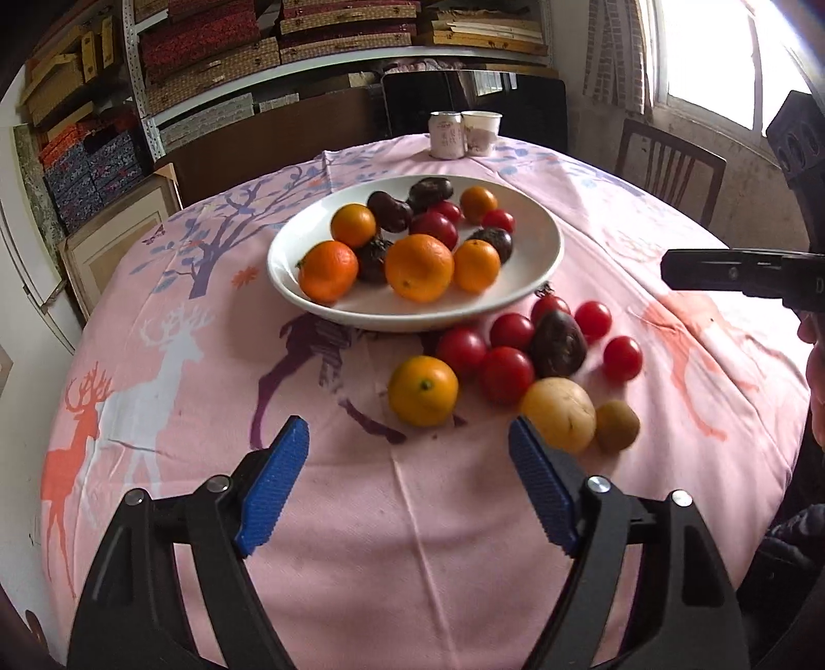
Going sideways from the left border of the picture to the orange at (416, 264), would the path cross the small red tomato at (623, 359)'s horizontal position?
No.
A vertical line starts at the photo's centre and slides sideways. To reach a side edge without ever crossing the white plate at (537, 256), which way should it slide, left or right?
Left.
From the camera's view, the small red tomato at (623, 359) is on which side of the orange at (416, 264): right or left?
Right.
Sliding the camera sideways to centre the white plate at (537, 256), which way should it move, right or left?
Right.
